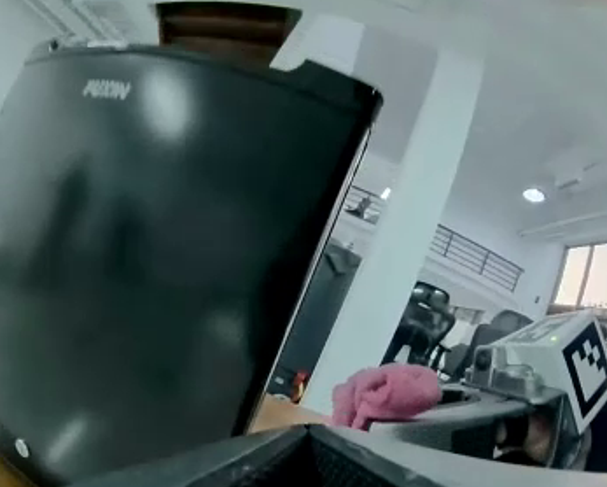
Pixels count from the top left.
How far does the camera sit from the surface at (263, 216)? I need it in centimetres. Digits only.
18.5

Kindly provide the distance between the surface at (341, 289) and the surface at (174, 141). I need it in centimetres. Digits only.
135.7

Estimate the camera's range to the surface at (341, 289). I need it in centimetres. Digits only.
146.3

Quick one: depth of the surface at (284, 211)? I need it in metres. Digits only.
0.186

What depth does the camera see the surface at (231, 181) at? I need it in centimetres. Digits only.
18.6

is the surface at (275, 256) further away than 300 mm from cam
no

